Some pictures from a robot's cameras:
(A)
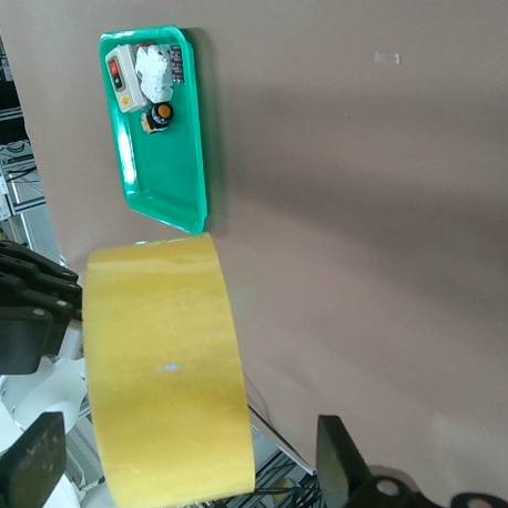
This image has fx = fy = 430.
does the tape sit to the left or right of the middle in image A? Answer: Left
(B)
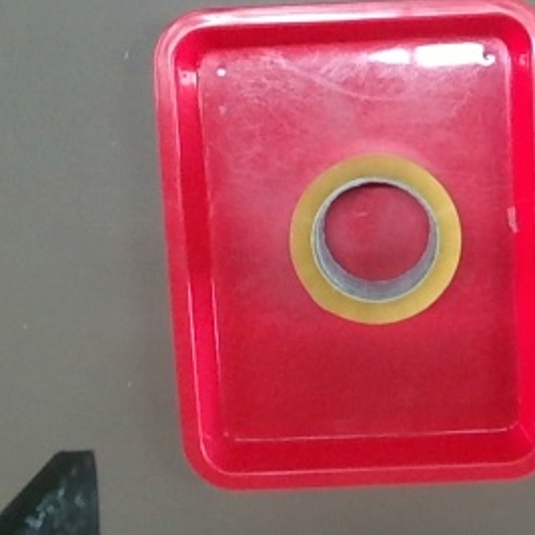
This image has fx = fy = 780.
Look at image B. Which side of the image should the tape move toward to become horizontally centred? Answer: Left
